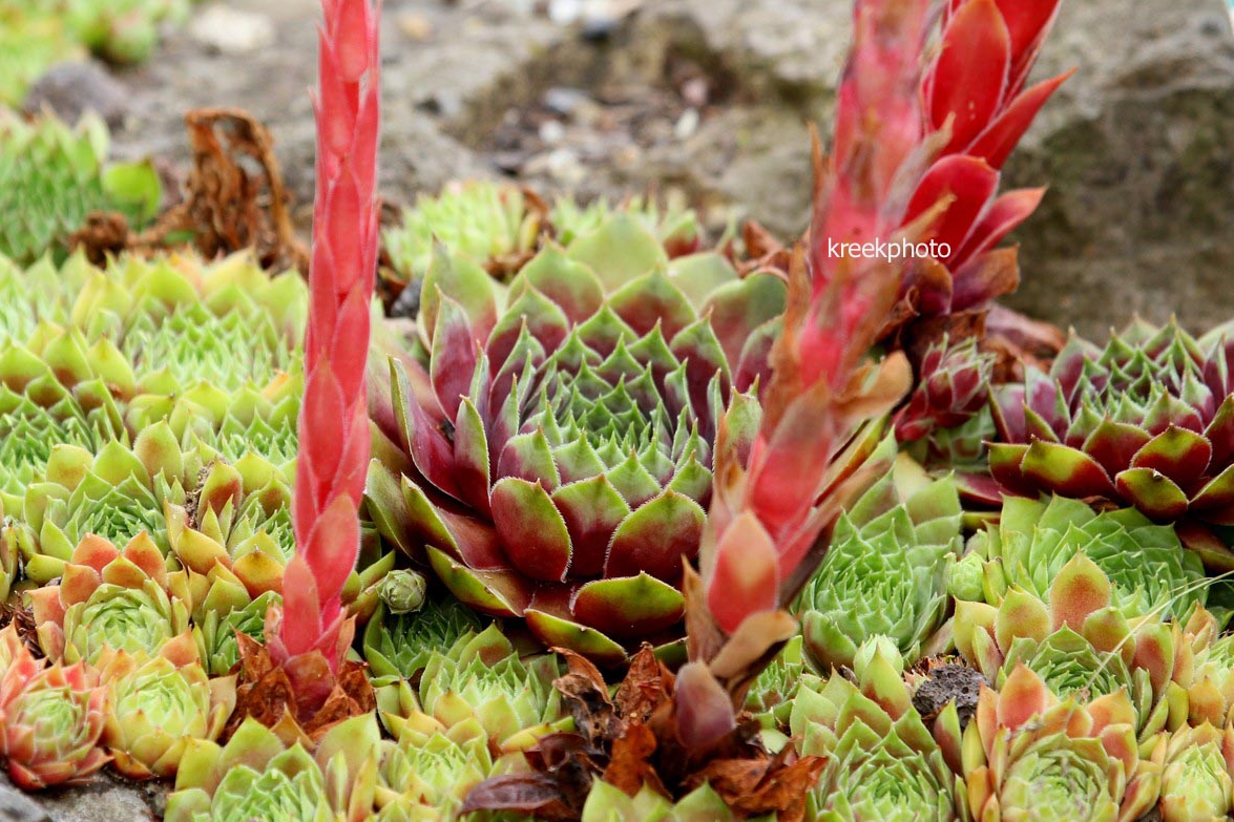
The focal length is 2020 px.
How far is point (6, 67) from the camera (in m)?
0.786
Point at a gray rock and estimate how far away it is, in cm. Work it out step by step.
Location: (79, 92)
Edge pixels: (29, 89), (127, 96)
Size in the image = sqrt((127 - 29)^2 + (96 - 89)^2) = 98 px
True size: about 3.6 cm
Distance from the camera = focal length * true size / size in the image = 2020 * 3.6 / 98 = 74.2 cm
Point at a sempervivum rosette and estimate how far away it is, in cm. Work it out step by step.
Location: (570, 431)
Edge pixels: (467, 604), (668, 260)
Size in the image = sqrt((668 - 467)^2 + (604 - 260)^2) = 398 px
True size: about 9.2 cm
Distance from the camera = focal length * true size / size in the image = 2020 * 9.2 / 398 = 46.7 cm
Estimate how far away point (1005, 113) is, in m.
0.485
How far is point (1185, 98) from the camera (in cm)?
65.6
